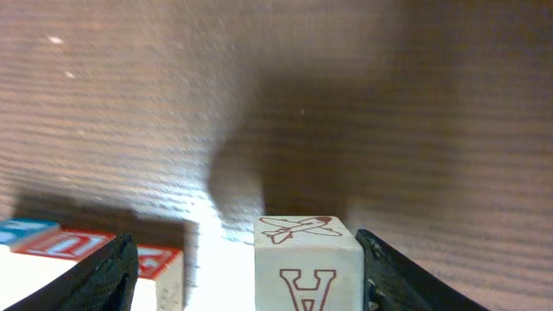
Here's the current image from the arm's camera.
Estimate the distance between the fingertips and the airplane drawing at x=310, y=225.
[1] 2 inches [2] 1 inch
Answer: 2
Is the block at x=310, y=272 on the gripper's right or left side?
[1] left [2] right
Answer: 2
